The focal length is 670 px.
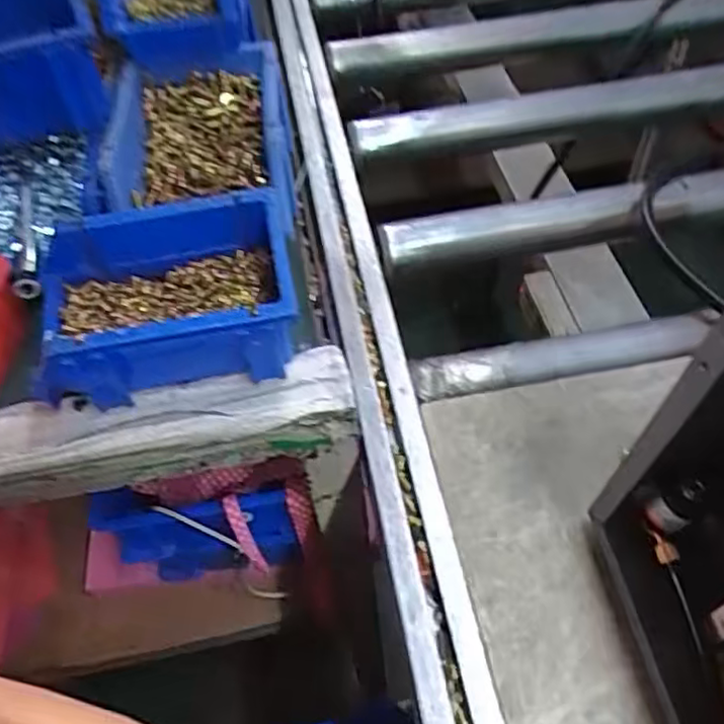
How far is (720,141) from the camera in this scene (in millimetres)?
832

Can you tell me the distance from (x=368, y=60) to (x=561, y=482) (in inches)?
21.92

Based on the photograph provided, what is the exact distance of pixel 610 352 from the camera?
0.48 meters

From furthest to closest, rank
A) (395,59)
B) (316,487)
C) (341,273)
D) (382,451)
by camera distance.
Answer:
(395,59)
(341,273)
(316,487)
(382,451)

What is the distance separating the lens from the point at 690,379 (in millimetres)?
260

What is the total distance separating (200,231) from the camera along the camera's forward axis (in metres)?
0.43

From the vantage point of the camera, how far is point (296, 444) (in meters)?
0.42

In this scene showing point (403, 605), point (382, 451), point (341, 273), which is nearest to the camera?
point (403, 605)

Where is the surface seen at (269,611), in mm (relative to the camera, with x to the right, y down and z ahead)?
(-97, 261, 704)

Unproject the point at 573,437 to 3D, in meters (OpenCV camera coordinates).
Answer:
(0.136, 0.049, 0.427)

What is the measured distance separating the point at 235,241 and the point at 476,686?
0.30 metres

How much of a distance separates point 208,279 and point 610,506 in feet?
0.93

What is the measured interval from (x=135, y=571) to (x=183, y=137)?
435 mm

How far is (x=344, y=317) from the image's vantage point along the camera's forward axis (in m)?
0.51

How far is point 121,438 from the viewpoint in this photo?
0.41 metres

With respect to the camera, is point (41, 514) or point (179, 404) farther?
point (41, 514)

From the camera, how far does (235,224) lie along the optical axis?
1.390 feet

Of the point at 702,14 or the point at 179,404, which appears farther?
the point at 702,14

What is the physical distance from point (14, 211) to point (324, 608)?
0.48 m

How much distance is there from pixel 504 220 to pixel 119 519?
41.5cm

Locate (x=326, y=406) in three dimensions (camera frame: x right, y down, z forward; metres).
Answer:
(-0.022, 0.028, 0.414)

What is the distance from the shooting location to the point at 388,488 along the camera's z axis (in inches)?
16.16

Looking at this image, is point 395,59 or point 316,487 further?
point 395,59
